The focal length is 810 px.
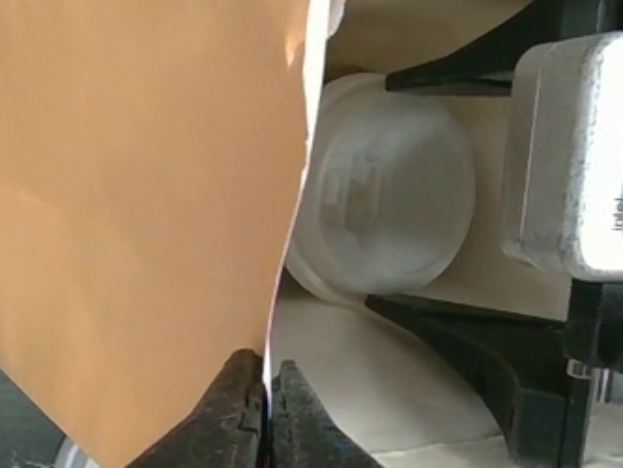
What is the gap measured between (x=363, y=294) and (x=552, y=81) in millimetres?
166

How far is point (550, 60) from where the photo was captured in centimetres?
15.1

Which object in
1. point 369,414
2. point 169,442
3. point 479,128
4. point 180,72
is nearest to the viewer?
point 169,442

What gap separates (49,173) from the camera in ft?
0.64

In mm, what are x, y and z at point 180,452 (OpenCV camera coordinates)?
(-15, 26, 94)

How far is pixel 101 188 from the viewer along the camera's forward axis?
0.17m

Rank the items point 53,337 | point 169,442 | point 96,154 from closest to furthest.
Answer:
point 169,442 → point 96,154 → point 53,337

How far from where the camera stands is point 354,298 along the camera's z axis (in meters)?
0.30

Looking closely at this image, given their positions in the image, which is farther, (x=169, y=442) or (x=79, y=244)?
(x=79, y=244)

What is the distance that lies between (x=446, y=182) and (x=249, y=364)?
0.18 meters

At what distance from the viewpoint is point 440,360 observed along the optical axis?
0.28m

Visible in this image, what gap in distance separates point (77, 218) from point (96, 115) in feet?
0.08

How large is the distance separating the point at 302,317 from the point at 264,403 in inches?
7.27

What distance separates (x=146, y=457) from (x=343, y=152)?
209 millimetres

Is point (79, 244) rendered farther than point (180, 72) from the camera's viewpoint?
Yes

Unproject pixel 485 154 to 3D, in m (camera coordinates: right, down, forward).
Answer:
(0.063, -0.029, 0.297)

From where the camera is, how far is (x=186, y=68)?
0.14 m

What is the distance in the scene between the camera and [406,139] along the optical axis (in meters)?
0.30

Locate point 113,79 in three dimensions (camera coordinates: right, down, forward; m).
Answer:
(-0.041, -0.032, 0.166)

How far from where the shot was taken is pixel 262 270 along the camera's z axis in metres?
0.13

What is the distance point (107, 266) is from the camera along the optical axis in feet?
0.57

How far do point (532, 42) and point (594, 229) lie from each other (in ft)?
0.28

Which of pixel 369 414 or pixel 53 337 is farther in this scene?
pixel 369 414
